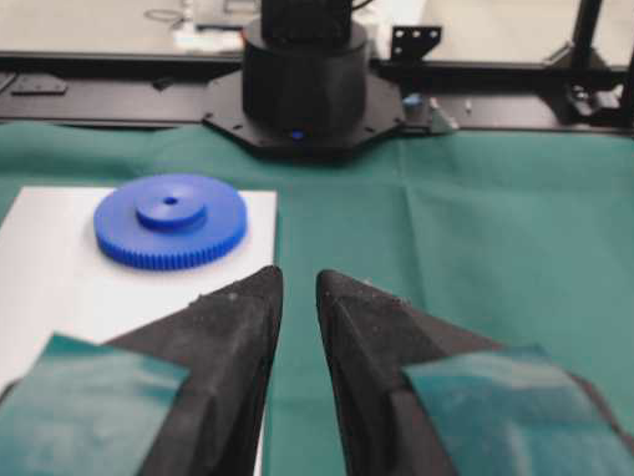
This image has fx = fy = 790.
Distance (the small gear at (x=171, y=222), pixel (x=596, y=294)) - 284 mm
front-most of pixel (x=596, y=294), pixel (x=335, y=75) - Pixel (x=596, y=294)
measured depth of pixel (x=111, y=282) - 507 mm
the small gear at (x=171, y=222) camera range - 533 mm
